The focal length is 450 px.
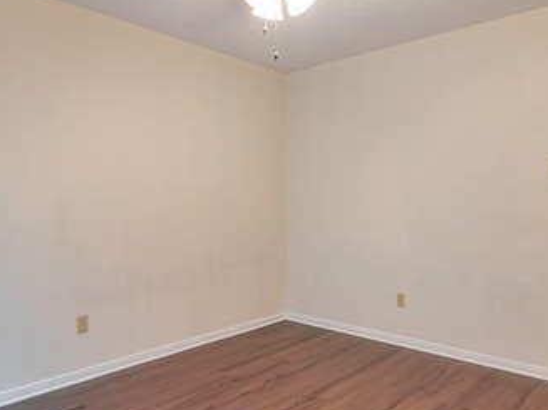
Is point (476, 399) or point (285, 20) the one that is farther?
point (285, 20)

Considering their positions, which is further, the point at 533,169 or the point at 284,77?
the point at 284,77

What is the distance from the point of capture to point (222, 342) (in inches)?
146

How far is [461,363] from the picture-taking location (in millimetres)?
3054

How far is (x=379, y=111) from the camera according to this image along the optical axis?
143 inches

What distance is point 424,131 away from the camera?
333 centimetres

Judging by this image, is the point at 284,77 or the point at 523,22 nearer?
the point at 523,22

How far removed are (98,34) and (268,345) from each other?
2577mm

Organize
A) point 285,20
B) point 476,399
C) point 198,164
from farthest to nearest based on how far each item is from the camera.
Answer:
1. point 198,164
2. point 285,20
3. point 476,399

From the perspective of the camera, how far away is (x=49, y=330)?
2.92m

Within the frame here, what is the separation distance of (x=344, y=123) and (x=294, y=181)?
0.78 metres

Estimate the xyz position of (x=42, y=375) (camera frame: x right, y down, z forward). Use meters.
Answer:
(-1.39, 1.04, 2.89)

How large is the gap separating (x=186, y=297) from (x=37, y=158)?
1.46 m

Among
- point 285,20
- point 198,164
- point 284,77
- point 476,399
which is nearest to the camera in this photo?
point 476,399

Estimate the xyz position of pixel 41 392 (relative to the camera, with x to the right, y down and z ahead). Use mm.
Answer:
(-1391, 1136, 2863)

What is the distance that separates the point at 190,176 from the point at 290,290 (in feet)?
5.02

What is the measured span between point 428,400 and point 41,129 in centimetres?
283

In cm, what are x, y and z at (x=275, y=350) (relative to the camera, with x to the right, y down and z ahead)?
(3, 113, 346)

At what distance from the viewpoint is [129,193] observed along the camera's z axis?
326 centimetres

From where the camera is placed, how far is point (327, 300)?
404cm

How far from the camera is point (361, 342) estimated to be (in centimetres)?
361

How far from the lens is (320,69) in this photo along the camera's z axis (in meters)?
4.04

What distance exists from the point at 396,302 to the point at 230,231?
59.7 inches
